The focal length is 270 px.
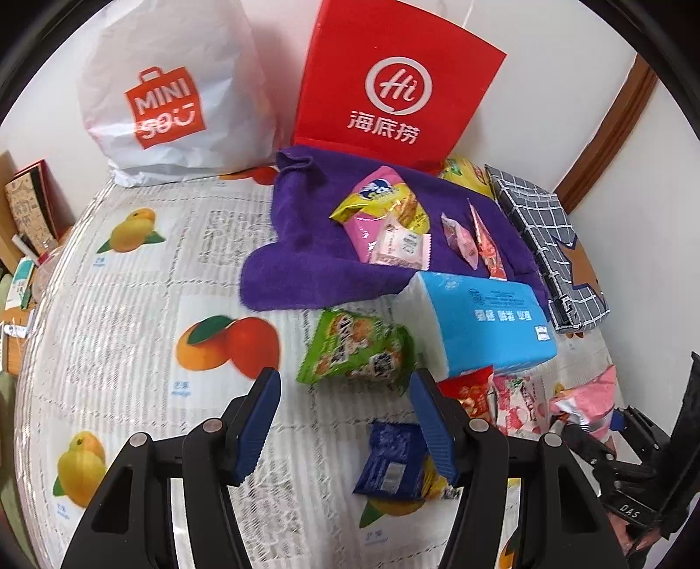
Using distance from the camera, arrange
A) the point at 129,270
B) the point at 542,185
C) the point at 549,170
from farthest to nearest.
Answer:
the point at 542,185, the point at 549,170, the point at 129,270

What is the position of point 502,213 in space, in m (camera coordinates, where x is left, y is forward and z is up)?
(-0.260, 0.373, 0.149)

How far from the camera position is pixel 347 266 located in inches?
8.34

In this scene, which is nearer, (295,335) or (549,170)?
(295,335)

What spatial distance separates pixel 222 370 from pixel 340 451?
0.334ft

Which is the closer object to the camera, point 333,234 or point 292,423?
point 292,423

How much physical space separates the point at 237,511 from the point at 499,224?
474 millimetres

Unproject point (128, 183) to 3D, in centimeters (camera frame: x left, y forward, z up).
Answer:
(28.3, 23.9, 15.8)

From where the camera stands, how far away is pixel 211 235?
239 millimetres

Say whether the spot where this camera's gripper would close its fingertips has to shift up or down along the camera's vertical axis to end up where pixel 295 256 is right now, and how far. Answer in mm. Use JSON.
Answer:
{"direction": "up", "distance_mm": 71}

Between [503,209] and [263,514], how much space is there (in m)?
0.524

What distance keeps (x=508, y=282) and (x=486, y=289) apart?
0.044 meters

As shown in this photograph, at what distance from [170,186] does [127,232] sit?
87 mm

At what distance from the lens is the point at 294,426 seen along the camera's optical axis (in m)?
0.171

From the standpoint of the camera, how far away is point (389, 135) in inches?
12.10

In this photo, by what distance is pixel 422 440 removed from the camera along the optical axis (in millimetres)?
169

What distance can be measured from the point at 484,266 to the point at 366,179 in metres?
0.190

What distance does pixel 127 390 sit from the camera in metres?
0.144

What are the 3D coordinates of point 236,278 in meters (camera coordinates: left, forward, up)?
(0.094, 0.221, 0.022)

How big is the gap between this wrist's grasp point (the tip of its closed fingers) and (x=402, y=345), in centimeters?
5.2

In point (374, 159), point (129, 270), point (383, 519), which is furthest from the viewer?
point (374, 159)

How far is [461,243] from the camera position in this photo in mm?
294

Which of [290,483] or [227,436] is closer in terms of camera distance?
[227,436]

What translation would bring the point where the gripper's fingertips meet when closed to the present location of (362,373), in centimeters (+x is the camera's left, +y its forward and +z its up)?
(-1.1, 3.9, -1.0)

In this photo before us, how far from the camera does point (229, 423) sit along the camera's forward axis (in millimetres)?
76

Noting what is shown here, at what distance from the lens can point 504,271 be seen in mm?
327

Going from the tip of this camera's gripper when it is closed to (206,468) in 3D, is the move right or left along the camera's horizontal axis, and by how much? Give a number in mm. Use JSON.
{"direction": "left", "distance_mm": 36}
